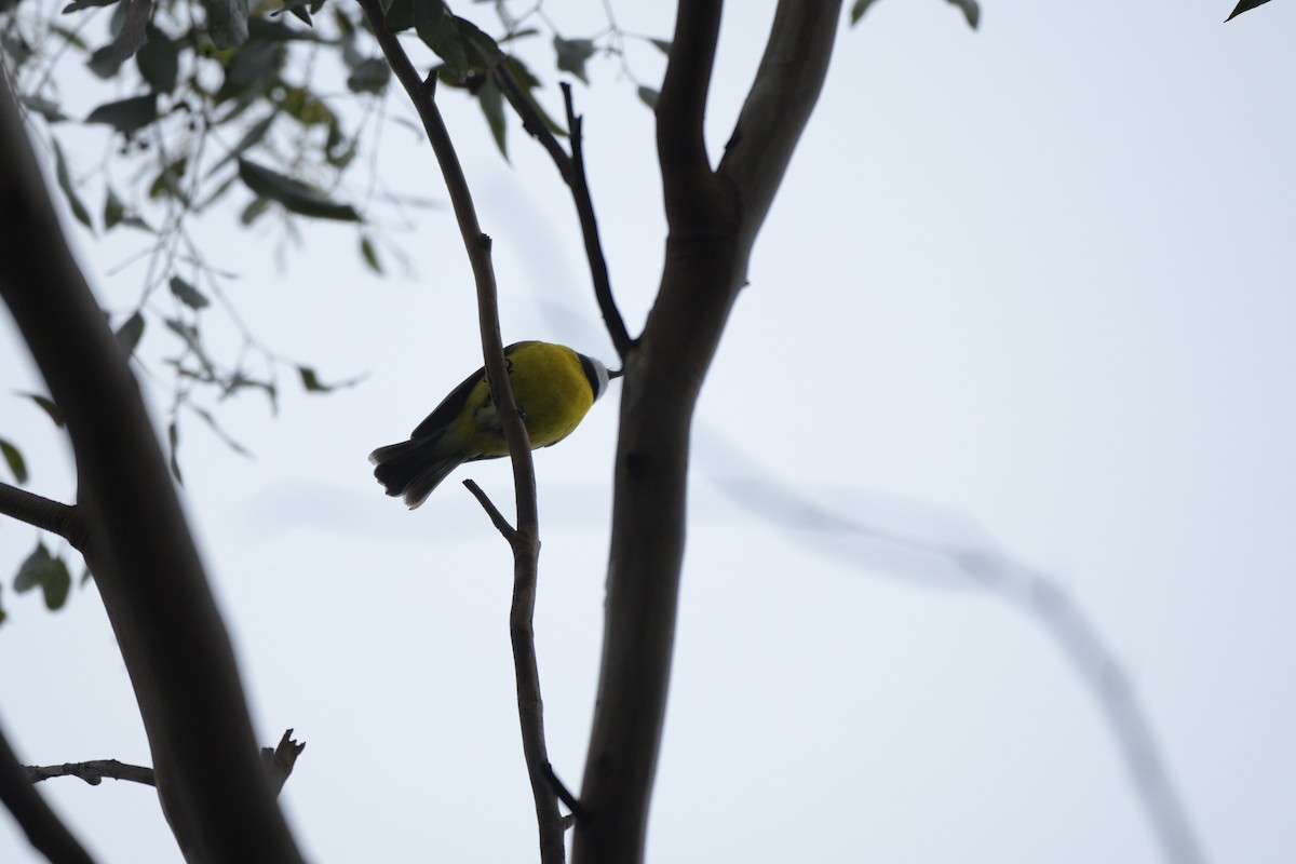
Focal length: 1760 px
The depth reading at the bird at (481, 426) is 0.900 metres.
